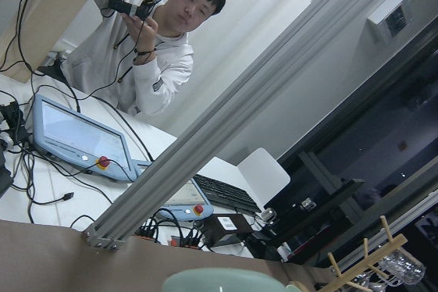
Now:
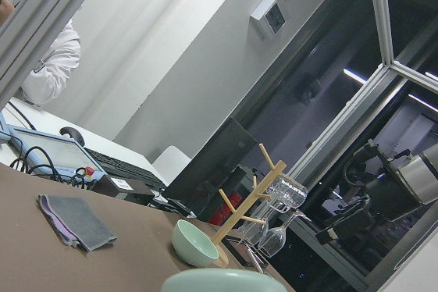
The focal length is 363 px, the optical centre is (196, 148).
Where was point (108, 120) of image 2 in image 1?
hidden
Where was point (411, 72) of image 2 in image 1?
out of view
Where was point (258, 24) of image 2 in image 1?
[374, 28]
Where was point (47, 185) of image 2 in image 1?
[176, 255]
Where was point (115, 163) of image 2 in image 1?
[216, 188]
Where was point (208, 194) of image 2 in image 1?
[307, 233]
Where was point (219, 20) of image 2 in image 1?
hidden
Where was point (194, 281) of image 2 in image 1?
out of view
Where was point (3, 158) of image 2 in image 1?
hidden
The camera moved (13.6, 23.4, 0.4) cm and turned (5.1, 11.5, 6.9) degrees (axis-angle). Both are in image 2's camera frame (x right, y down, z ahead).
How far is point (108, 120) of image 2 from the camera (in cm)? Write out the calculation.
In image 1: hidden, so can't triangulate
Estimated depth ≈ 264.4 cm
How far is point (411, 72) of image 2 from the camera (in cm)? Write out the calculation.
In image 1: out of view, so can't triangulate
Estimated depth ≈ 137.1 cm
